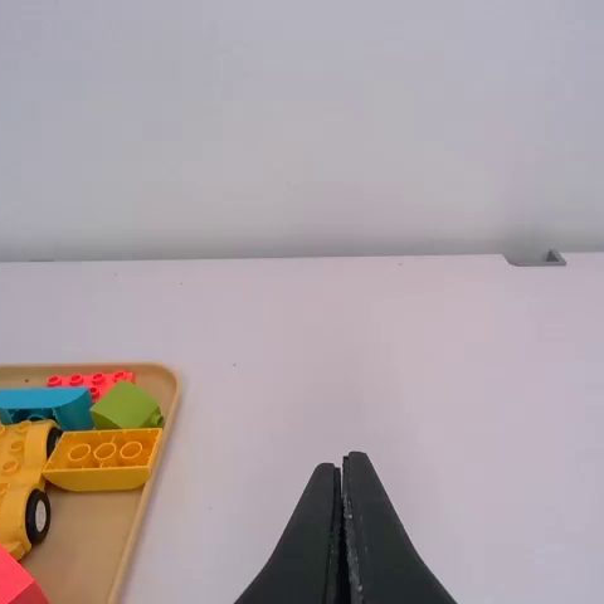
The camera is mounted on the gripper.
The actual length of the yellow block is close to 6.5 cm.
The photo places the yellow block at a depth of 29.5 cm.
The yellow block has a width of 3.7 cm.
